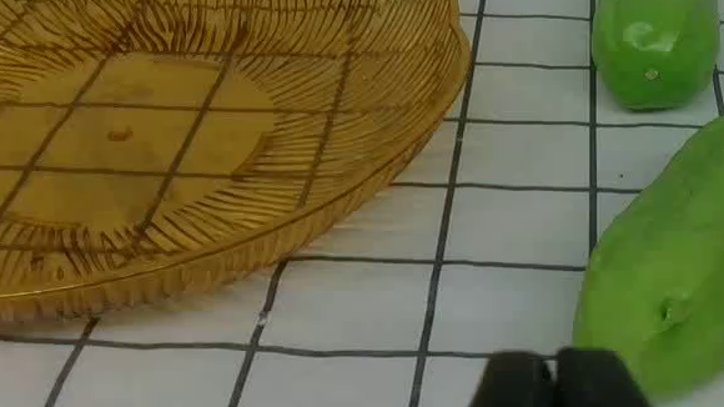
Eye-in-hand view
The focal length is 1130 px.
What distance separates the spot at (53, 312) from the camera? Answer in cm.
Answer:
31.5 cm or so.
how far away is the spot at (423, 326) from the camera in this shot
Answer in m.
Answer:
The spot at (423, 326) sits about 0.329 m away.
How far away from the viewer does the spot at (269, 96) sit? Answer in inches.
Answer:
The depth is 17.1 in.
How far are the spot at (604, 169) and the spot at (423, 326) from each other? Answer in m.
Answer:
Roughly 0.096 m.
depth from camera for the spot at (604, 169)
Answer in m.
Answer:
Somewhere near 0.381 m.
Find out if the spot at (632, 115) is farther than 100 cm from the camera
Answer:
no
